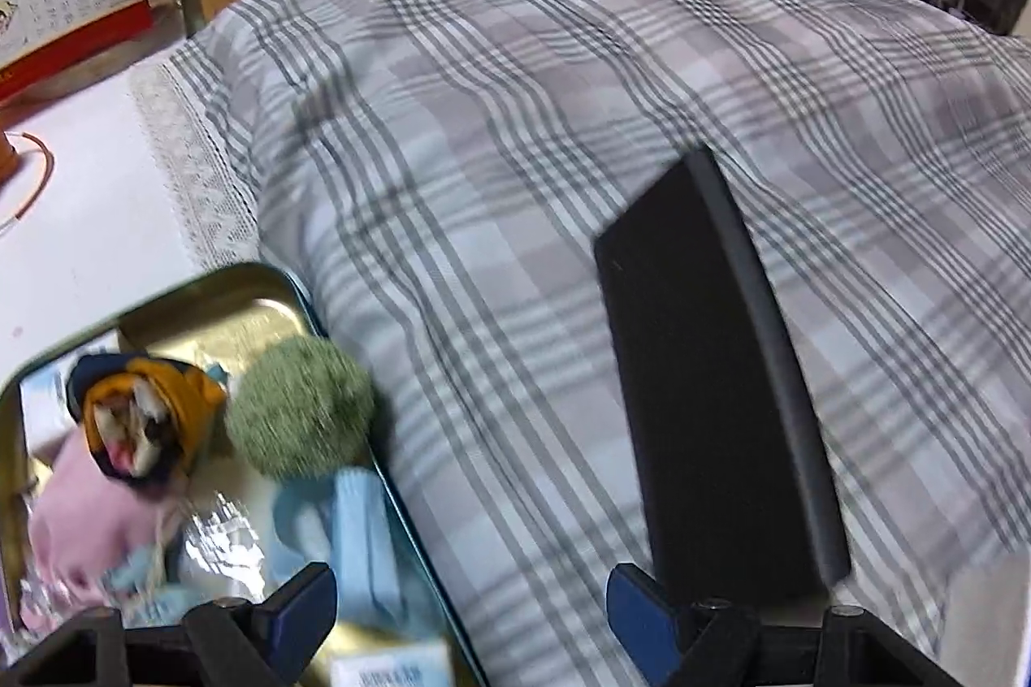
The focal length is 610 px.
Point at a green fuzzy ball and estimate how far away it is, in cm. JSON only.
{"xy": [299, 413], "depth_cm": 22.8}
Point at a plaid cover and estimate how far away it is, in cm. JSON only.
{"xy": [430, 116], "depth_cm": 29.4}
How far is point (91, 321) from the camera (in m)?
0.35
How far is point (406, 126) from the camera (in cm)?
29.3
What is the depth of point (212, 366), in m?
0.30
